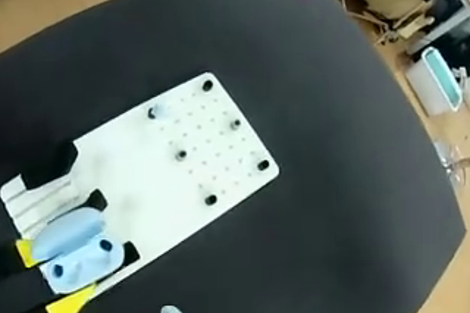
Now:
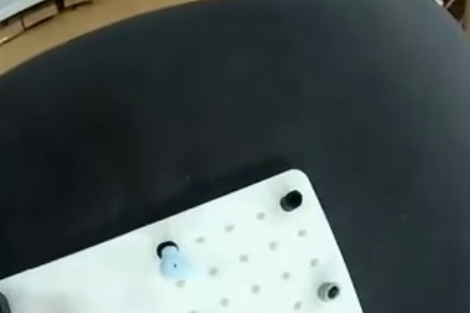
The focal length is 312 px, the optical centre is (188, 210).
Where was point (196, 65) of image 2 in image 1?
[148, 28]
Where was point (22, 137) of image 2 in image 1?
[52, 75]
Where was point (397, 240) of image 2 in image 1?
[270, 103]
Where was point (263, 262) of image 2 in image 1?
[199, 114]
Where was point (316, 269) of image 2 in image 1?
[226, 116]
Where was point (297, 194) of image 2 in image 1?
[210, 82]
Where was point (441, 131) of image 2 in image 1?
[295, 49]
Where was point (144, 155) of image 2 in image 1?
[129, 74]
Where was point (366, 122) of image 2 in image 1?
[244, 48]
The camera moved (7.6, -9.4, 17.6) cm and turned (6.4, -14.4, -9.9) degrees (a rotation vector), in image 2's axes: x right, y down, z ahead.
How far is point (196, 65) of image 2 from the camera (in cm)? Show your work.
Same point in image 1: (148, 28)
Lens distortion: too large to triangulate
Estimated depth ~ 22.0 cm
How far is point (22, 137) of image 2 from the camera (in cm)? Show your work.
Same point in image 1: (52, 75)
Lens distortion: too large to triangulate
Estimated depth ~ 21.1 cm
